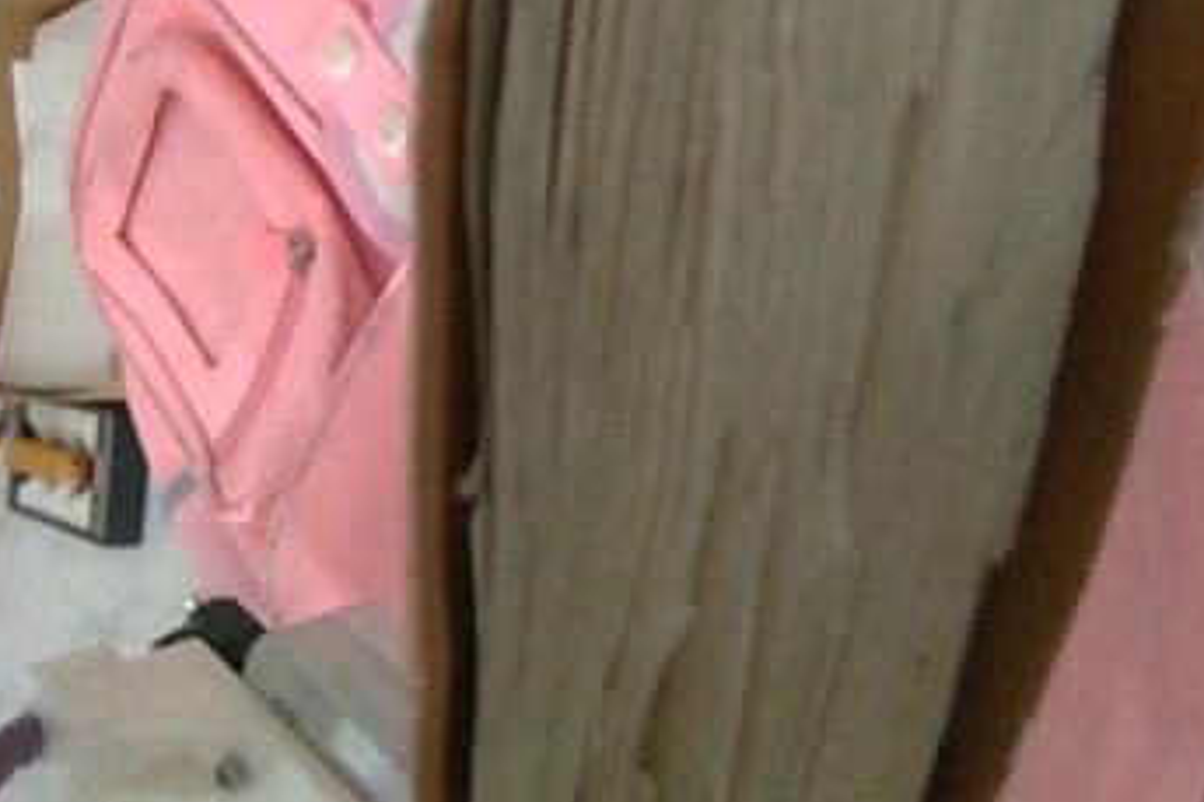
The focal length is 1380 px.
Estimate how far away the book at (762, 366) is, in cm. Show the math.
Physical span ≈ 3.0 cm
Opposite edges: (425, 327), (1130, 409)
Apparent span = √((1130 − 425)² + (409 − 327)²) = 710 px
Distance = focal length × physical span / apparent span = 1380 × 3.0 / 710 = 5.8 cm
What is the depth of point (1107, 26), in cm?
5.5
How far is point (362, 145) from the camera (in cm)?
40.2
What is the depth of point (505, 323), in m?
0.058
